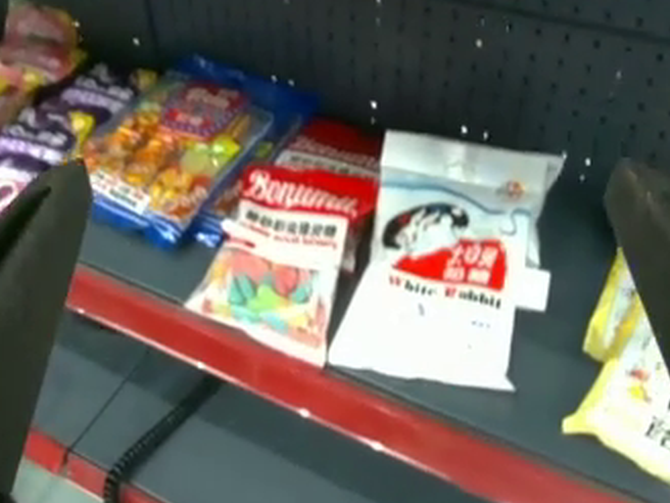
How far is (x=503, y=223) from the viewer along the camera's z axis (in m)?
0.573

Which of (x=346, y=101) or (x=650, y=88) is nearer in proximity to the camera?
(x=650, y=88)

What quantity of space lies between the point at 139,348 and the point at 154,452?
0.162 meters

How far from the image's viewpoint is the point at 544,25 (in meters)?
0.572

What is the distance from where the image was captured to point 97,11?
2.569 ft

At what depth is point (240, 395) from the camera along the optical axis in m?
0.960

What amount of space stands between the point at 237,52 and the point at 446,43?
0.791ft

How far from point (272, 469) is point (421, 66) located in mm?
556

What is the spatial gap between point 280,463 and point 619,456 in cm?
51.6

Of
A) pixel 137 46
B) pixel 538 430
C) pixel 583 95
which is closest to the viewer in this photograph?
pixel 538 430

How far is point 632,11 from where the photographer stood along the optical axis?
53.7 centimetres

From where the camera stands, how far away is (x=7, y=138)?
0.698 m

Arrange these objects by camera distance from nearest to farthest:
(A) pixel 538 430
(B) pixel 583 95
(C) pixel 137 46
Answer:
(A) pixel 538 430 → (B) pixel 583 95 → (C) pixel 137 46

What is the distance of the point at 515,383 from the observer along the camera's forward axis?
0.527m

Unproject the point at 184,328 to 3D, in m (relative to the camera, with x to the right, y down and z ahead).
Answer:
(-0.128, 0.065, 0.570)

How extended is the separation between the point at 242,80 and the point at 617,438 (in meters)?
0.493

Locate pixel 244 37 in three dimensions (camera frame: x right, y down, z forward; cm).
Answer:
(-9.9, -23.3, 71.5)

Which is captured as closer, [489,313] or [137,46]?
[489,313]

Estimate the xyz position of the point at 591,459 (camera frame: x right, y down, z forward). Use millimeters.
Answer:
(179, 144, 490)

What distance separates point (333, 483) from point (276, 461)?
0.264 ft

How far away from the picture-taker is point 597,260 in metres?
0.616

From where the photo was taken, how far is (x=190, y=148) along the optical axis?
65.6cm
